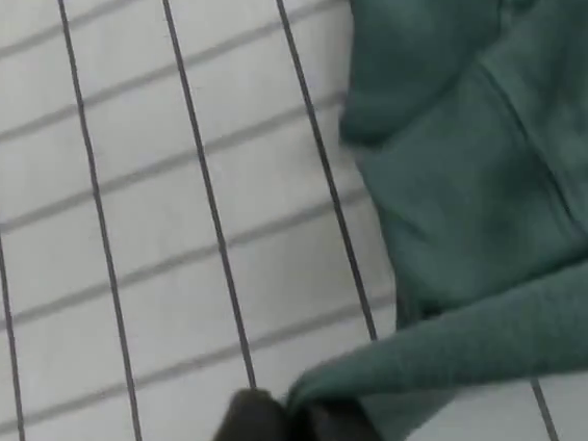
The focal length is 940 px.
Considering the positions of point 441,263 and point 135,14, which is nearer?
point 441,263

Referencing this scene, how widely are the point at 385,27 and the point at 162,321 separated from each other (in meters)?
0.14

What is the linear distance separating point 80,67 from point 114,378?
0.13 metres

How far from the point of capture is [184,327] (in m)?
0.35

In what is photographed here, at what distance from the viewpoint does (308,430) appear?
0.10 metres

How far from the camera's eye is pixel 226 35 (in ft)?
1.24

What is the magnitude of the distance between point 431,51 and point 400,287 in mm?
89

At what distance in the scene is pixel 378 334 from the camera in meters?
0.33

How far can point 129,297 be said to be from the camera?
359mm

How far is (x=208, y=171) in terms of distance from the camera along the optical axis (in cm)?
36.4

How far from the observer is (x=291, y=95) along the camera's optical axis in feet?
1.19

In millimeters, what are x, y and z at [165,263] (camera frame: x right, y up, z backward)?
(-49, -17, -359)

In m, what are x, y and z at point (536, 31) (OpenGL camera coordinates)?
(0.086, 0.067, -0.337)

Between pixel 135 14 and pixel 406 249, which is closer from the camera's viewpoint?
pixel 406 249

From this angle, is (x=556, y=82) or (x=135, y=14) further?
(x=135, y=14)

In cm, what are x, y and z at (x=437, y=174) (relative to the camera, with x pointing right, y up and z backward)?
(5.1, 1.6, -33.5)

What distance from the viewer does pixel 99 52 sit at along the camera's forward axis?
394mm

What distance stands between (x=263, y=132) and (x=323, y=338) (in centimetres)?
8.4

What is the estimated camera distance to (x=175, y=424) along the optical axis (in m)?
0.34

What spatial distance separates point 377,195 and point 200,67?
93 mm

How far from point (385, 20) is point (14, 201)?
0.551 ft
